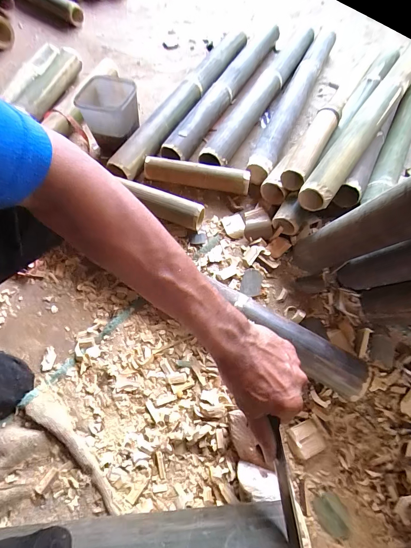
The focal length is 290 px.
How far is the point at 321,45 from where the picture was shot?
0.87m

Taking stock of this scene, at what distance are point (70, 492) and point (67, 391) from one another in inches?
5.45

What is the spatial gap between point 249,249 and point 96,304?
31.3 centimetres

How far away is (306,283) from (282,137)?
358 millimetres

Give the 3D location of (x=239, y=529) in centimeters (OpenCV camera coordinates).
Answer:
(3.7, 27.6, 31.8)

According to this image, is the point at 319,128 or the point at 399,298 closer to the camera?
the point at 399,298

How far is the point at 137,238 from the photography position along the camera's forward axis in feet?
0.89

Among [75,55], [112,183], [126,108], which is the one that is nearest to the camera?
[112,183]

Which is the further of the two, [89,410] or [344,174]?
[344,174]

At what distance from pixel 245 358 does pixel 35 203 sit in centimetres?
24.8

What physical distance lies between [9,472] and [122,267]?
15.18 inches

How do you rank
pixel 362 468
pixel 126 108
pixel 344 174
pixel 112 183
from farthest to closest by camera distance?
pixel 126 108 > pixel 344 174 > pixel 362 468 > pixel 112 183

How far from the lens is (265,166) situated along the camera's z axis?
2.099ft

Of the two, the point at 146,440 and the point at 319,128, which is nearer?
the point at 146,440

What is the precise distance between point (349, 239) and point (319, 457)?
0.33 metres

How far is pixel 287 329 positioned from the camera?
1.518ft

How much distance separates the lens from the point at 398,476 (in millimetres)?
424

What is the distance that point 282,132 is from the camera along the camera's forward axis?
687 millimetres

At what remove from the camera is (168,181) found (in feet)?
2.18

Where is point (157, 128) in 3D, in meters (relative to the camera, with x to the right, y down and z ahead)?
(-0.112, -0.338, 0.683)

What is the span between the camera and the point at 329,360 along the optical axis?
0.44 metres

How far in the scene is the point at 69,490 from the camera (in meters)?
0.42

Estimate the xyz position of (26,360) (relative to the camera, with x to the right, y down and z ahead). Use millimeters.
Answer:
(-309, 149, 507)
